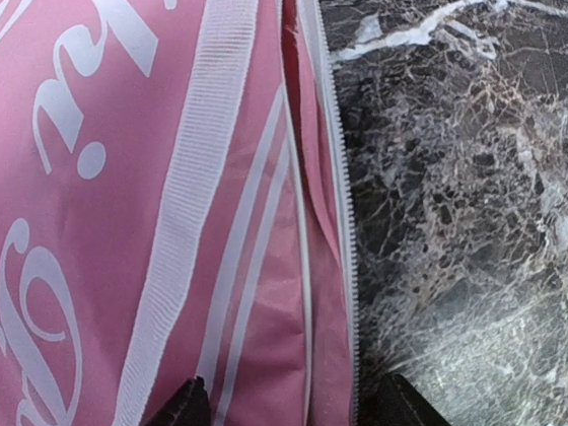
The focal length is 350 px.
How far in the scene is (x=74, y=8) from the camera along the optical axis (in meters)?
0.096

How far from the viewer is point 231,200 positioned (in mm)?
88

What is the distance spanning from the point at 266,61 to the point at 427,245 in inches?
2.82

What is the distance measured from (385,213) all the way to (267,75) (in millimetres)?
53

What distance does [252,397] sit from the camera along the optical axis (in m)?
0.087

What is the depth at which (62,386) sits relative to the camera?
0.088 metres

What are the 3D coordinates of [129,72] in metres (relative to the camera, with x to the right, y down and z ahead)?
(-0.046, -0.042, 0.091)

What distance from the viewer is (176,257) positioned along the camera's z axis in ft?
0.286

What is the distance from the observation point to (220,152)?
88 millimetres

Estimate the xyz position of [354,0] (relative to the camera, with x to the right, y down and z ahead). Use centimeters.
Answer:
(2.5, -7.5, 10.6)

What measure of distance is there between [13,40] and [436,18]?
0.164 m

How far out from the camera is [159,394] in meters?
0.082

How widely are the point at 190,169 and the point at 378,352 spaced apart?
76mm

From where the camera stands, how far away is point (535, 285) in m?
0.092

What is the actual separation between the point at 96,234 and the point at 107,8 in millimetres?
76

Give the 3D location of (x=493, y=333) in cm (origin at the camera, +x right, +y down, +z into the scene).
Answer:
(6.7, 3.9, 9.3)

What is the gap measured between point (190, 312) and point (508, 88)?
123 millimetres

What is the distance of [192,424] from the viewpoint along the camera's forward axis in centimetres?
6.6
